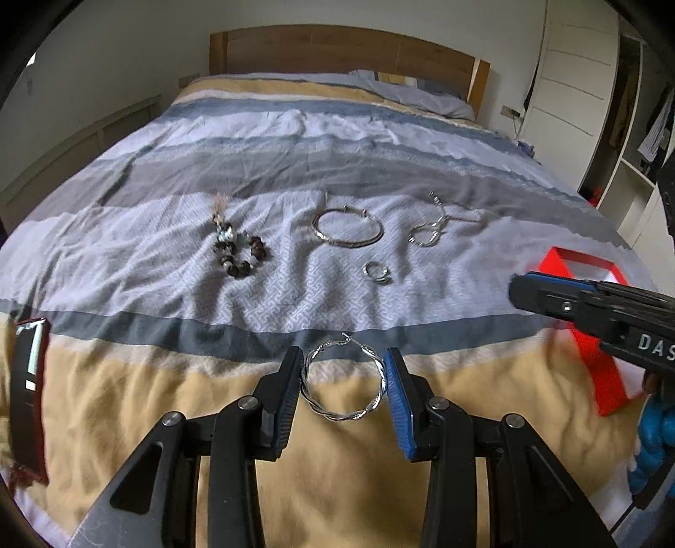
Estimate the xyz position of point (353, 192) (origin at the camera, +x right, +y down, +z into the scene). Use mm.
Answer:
(13, -116, 302)

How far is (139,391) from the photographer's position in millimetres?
116

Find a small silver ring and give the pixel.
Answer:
(376,272)

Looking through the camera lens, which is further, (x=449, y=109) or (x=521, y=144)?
(x=521, y=144)

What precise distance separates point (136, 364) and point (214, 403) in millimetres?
64

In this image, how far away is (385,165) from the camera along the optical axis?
1.256ft

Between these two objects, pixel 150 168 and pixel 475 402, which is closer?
pixel 475 402

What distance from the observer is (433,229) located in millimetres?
267

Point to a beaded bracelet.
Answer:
(241, 253)

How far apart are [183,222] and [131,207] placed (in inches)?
4.72

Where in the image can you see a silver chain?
[430,234]

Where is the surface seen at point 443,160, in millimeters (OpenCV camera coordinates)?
(211, -266, 471)

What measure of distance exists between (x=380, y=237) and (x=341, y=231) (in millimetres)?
38

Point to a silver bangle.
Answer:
[338,243]

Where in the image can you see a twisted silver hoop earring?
(333, 415)

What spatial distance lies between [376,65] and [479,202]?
1.49m

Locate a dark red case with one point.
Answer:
(28, 401)

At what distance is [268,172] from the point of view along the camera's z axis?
12.57 inches

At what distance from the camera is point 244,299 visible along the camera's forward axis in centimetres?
17.8

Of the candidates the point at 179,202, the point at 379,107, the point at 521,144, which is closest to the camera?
the point at 179,202

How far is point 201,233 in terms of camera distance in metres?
0.22

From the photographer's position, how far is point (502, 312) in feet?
0.64

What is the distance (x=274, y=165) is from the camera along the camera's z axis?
1.109 ft
